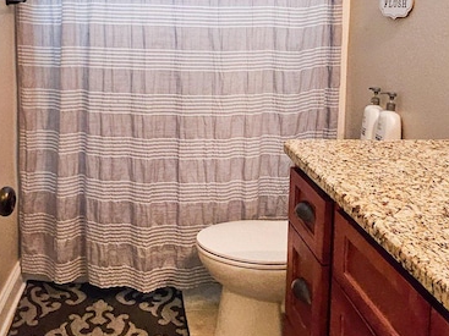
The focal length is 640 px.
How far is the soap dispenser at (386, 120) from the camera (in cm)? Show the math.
Edges: (389, 92), (389, 142)
Physical size ~ 15.9 cm
Size in the image = 142 - 92 = 50 px
Distance = focal length * physical size / size in the image = 640 * 15.9 / 50 = 203.5 cm
